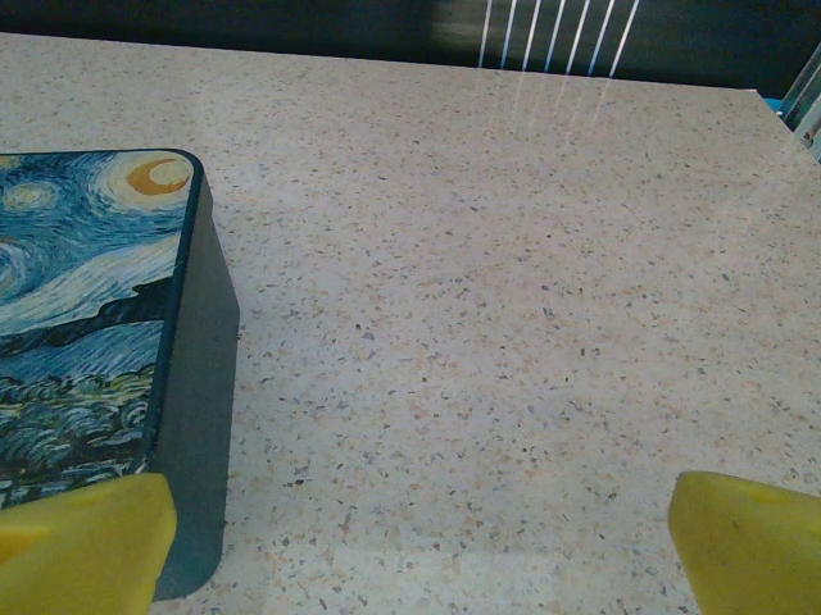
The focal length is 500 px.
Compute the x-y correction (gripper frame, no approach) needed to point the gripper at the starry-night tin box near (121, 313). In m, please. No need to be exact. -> Left: 0.08 m; up: 0.02 m.
